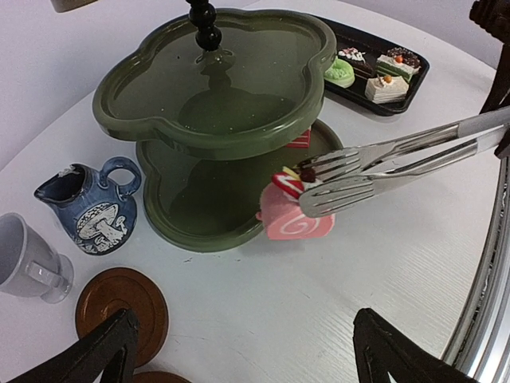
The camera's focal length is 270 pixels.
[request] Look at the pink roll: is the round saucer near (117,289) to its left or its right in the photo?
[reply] left
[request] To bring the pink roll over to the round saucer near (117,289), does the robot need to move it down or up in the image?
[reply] down
